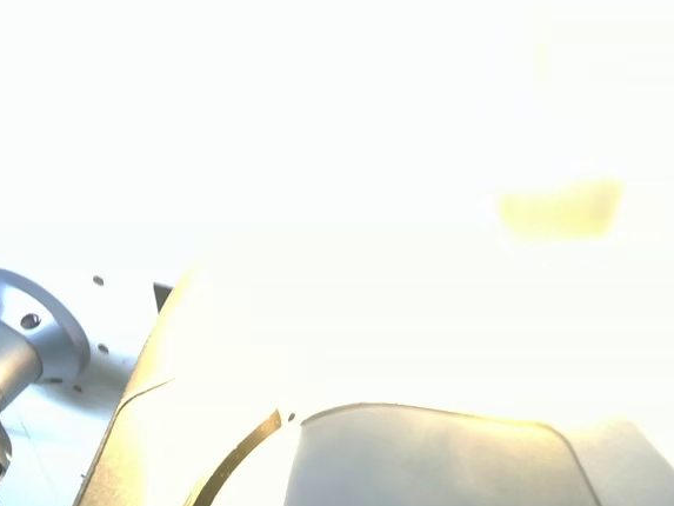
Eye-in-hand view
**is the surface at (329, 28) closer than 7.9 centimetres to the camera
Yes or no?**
no

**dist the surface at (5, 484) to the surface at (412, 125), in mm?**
The estimated distance from the surface at (412, 125) to the surface at (5, 484) is 626 millimetres.

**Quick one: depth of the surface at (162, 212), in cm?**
The distance from the camera to the surface at (162, 212) is 24.6 centimetres.

